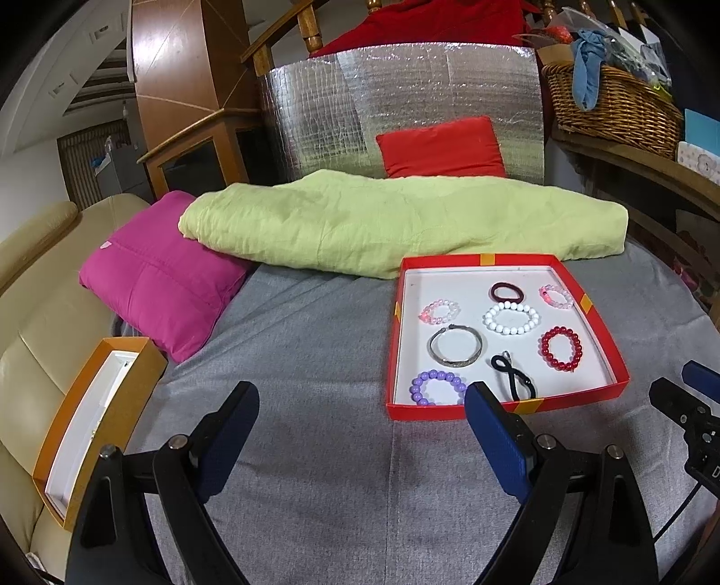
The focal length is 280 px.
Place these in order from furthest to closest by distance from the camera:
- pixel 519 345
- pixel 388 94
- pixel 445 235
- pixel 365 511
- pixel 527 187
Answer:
pixel 388 94
pixel 527 187
pixel 445 235
pixel 519 345
pixel 365 511

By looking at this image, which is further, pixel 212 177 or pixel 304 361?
pixel 212 177

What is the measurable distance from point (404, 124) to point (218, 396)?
96.3 cm

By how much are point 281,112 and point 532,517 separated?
1.121 m

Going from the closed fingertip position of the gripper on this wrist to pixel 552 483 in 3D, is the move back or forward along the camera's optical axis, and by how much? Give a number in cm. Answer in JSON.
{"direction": "back", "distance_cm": 8.6}

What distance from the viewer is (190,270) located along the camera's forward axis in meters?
0.434

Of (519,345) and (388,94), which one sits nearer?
(519,345)

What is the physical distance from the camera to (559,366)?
9.37 inches

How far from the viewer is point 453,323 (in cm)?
33.7

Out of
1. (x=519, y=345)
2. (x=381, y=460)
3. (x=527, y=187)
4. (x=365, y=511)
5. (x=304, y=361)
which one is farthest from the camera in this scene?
(x=527, y=187)

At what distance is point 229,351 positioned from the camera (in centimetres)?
36.9

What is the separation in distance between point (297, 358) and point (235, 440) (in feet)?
0.893

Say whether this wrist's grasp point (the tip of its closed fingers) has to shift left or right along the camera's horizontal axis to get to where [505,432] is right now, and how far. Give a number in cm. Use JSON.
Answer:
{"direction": "right", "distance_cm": 4.4}

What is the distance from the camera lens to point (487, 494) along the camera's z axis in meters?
0.172

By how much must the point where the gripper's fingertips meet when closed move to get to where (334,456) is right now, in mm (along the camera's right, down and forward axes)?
(-24, 104, 102)

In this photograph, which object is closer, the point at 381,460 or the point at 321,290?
the point at 381,460

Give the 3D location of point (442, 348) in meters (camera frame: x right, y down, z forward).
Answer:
(0.096, 0.045, 0.309)

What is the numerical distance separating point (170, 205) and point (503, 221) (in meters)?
0.728

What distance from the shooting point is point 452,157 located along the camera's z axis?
30.02 inches

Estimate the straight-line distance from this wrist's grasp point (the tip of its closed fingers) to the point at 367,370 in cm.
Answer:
18.6

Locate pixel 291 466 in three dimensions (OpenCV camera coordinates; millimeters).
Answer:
(-65, 151, 228)

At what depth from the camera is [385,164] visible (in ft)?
2.811

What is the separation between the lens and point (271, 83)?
2.353 ft

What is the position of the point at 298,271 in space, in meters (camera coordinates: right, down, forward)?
(-0.116, -0.072, 0.511)

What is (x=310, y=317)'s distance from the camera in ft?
1.325

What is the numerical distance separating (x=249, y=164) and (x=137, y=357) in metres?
0.758

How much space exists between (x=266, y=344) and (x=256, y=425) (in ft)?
0.425
